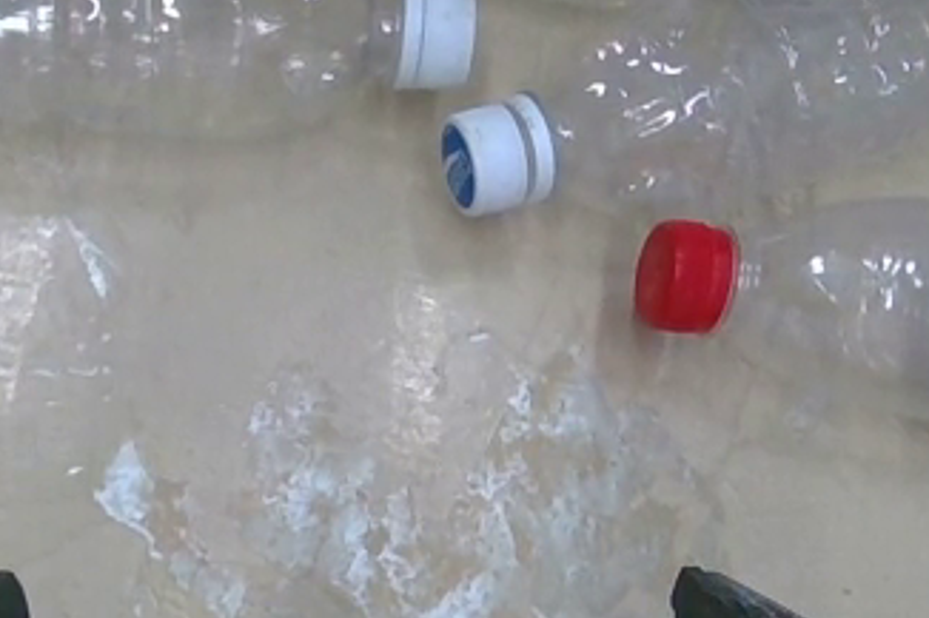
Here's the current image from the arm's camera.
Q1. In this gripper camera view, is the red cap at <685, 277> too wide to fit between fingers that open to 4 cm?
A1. no

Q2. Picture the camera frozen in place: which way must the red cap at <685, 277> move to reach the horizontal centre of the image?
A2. left

